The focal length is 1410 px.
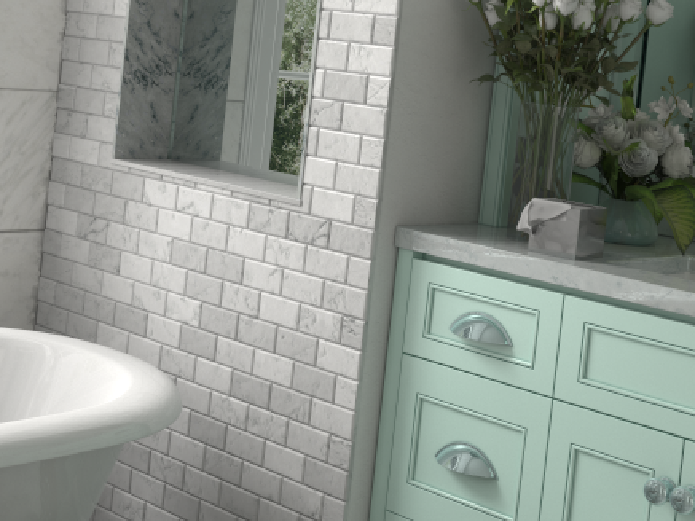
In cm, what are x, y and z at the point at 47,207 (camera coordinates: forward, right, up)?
(392, -83, 15)

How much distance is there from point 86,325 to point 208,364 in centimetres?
49

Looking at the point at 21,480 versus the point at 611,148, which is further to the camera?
the point at 611,148

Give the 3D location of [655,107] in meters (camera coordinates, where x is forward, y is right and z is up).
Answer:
(3.20, 0.70, 0.35)

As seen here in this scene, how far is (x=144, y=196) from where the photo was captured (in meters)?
3.63

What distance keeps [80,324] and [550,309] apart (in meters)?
1.47

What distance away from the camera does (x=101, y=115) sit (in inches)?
147

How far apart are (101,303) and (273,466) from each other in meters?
0.73

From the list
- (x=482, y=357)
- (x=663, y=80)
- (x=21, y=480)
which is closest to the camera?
(x=21, y=480)

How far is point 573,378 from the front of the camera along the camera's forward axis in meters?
2.85

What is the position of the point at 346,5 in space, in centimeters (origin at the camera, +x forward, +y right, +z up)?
(312, 0, 57)

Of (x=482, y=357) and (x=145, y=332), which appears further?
(x=145, y=332)

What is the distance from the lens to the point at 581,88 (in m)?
3.08

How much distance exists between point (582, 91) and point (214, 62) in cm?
108

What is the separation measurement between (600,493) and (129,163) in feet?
4.97

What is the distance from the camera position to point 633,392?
276 centimetres

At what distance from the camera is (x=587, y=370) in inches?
112

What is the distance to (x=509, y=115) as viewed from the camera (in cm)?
328

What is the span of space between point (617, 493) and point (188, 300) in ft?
3.98

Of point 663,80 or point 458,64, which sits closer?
point 458,64

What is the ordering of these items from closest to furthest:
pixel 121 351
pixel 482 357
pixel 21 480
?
pixel 21 480
pixel 482 357
pixel 121 351

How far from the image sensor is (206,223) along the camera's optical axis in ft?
11.4

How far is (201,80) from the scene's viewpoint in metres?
3.74
